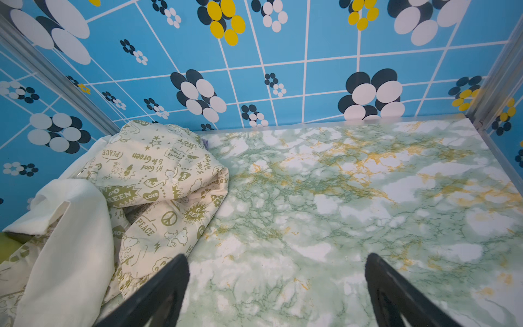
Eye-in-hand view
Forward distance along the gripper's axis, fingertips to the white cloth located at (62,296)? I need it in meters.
The white cloth located at (62,296): 0.11 meters.

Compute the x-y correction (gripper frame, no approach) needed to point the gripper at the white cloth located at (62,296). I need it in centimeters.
Move the gripper 35 centimeters to the left and 24 centimeters down.

